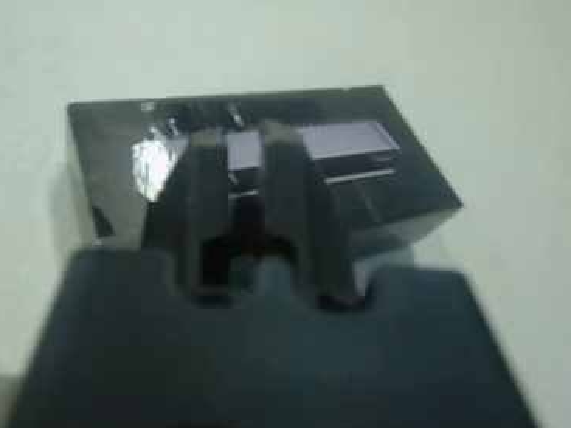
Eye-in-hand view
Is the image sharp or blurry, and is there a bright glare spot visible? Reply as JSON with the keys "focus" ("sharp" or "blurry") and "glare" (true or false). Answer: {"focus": "blurry", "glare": true}
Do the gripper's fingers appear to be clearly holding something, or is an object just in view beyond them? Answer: The gripper doesn't clearly appear to be holding anything; a dark, box-shaped object is in view beyond its fingers.
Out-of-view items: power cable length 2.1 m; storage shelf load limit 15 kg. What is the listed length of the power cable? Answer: 2.1 m
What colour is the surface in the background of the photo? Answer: The background surface is a pale off-white.
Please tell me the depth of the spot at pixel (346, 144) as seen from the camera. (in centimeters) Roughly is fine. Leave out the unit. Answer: 15
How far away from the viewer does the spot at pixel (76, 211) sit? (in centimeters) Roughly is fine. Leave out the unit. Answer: 13
